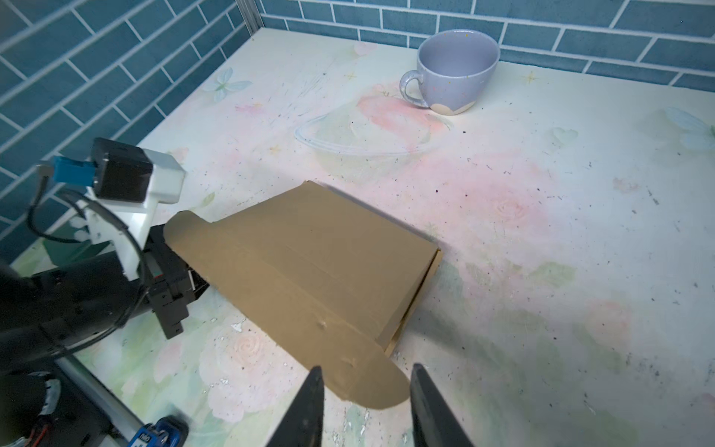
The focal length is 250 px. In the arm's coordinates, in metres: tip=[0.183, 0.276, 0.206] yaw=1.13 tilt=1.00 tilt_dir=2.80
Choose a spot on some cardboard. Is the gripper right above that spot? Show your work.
Cardboard: pixel (326, 273)
Where the gripper would land: (378, 382)
Gap right in the image ≈ -0.044 m
Gap up in the image ≈ 0.078 m
Image right, in the arm's axes = (cos(yaw), sin(yaw)) = (cos(1.13), sin(1.13)) = (0.427, 0.904)
Image up, in the arm's axes = (-sin(yaw), cos(yaw)) = (-0.904, 0.427)
Move = gap right × image right + gap up × image up = -0.044 × (0.427, 0.904) + 0.078 × (-0.904, 0.427) = (-0.089, -0.006) m
Goal = tip + move = (0.183, 0.276) + (-0.089, -0.006) = (0.094, 0.270) m
Distance to move = √((-0.089)² + (-0.006)²) = 0.089 m
Lined up (within 0.02 m)? 0.089 ≥ 0.02, so no
